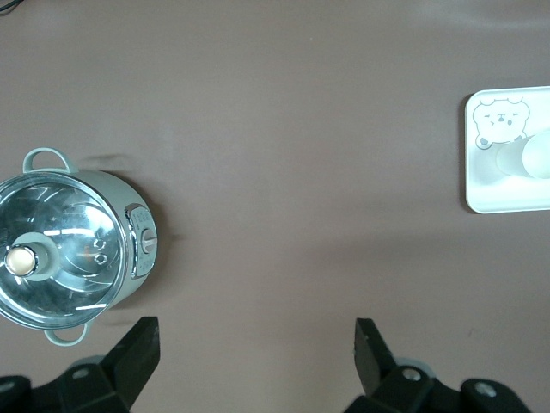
Depth reading at the spot at pixel 504,198, in m? A rough figure will do.
It's about 0.61 metres away.

Range to the spot at pixel 170,391, in m? A rough figure will do.
I'd estimate 0.66 metres.

Would you say the spot at pixel 33,57 lies more than 0.4 metres from where the camera is? Answer yes or no.
yes

How far into the scene is the spot at pixel 122,33, counting from the camera, in m? A rough figure will do.
About 0.60 metres from the camera.

How far away does the spot at pixel 492,54 sit from the point where this was shot, in m? A rough figure will do.
The spot at pixel 492,54 sits about 0.59 metres away.

